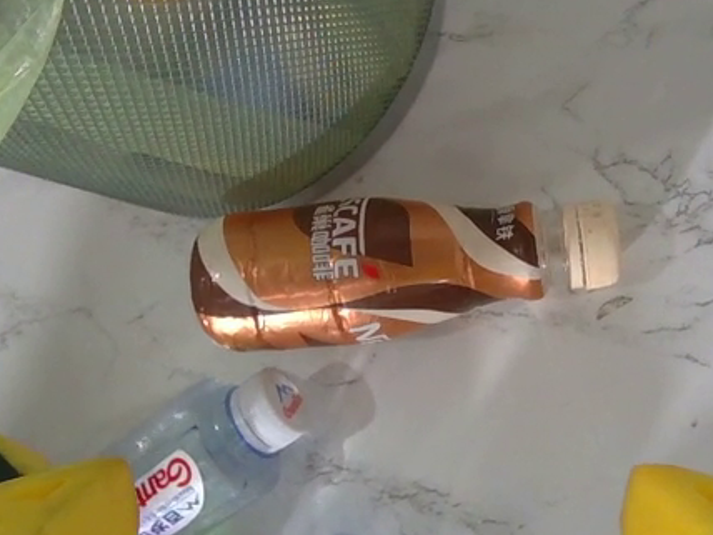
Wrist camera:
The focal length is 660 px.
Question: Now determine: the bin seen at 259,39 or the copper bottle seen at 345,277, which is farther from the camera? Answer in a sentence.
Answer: Of the bin seen at 259,39 and the copper bottle seen at 345,277, the more distant from the viewpoint is the copper bottle.

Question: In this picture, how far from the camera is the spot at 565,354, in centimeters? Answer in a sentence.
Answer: Relative to the camera, the spot at 565,354 sits at a depth of 26 centimeters.

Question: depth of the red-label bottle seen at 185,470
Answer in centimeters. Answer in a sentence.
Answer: The camera sees the red-label bottle seen at 185,470 at a depth of 26 centimeters.

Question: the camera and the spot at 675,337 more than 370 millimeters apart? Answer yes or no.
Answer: no

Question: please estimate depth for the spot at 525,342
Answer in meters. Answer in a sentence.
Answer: The depth of the spot at 525,342 is 0.26 meters.

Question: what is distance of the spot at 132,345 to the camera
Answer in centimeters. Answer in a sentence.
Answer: The z-distance from the camera to the spot at 132,345 is 35 centimeters.

